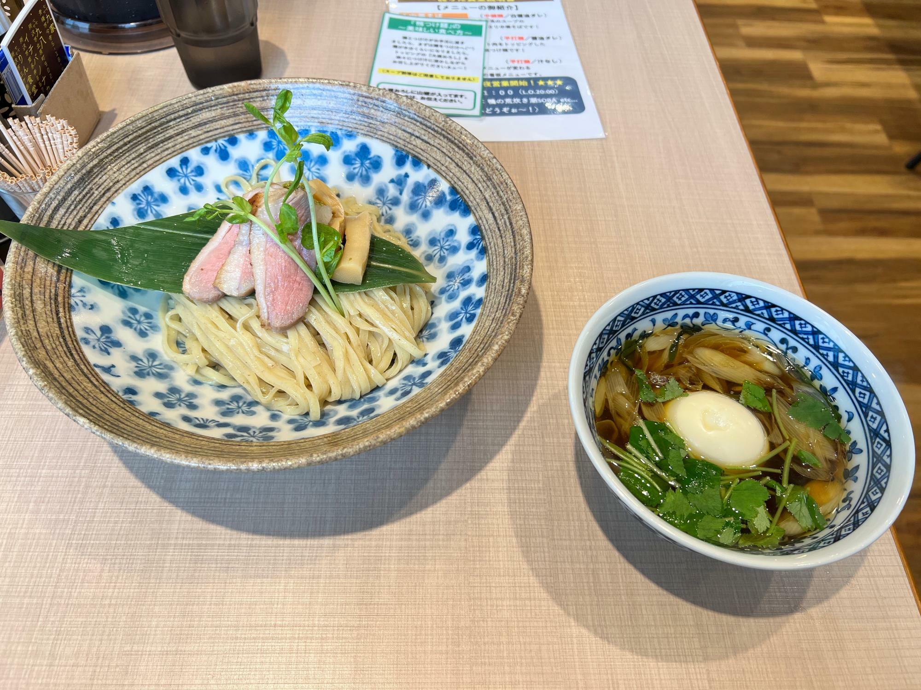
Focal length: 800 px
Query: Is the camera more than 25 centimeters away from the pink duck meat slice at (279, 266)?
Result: yep
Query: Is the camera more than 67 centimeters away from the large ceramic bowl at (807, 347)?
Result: nope
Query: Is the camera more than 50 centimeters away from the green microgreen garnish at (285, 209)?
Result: nope
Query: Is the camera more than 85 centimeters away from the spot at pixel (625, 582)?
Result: nope
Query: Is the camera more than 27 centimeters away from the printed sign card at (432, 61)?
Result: yep
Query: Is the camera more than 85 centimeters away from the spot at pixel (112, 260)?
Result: nope
